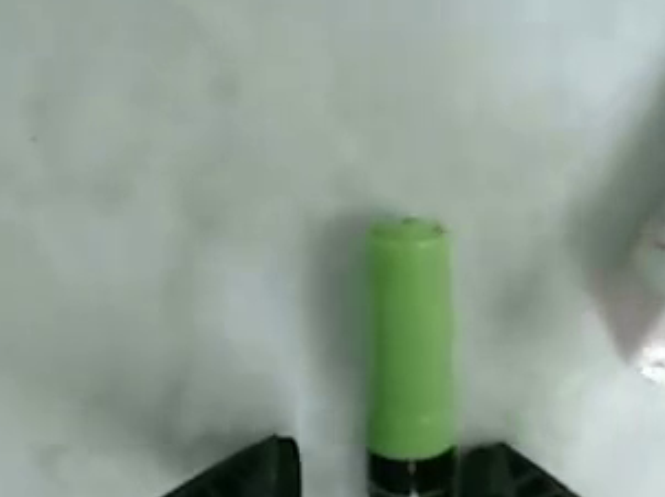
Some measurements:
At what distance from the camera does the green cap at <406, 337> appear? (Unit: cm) 12.2 centimeters.
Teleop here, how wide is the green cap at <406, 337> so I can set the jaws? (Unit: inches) 0.4 inches.
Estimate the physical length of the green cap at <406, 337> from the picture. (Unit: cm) 3.2 centimeters.
